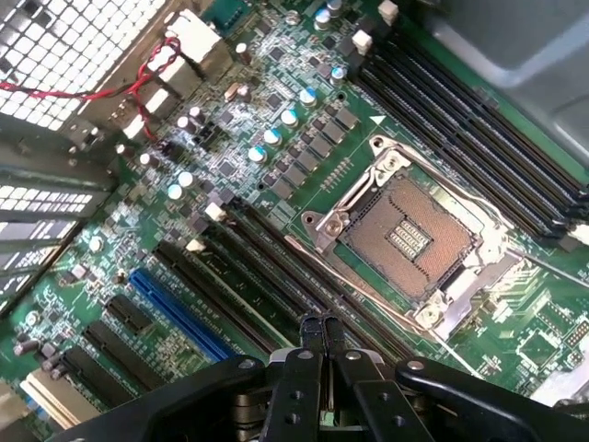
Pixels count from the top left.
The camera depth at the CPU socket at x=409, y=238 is 7.7 inches.
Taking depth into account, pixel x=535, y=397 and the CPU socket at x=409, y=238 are 3.5 inches apart.
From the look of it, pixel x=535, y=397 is 5.6 inches from the camera.
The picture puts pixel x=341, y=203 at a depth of 7.7 inches.
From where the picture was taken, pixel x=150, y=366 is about 8.1 inches away.
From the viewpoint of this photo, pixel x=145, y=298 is 8.1 inches away.
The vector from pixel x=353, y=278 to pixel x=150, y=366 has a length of 5.0 inches.
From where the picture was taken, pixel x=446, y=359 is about 7.7 inches away.
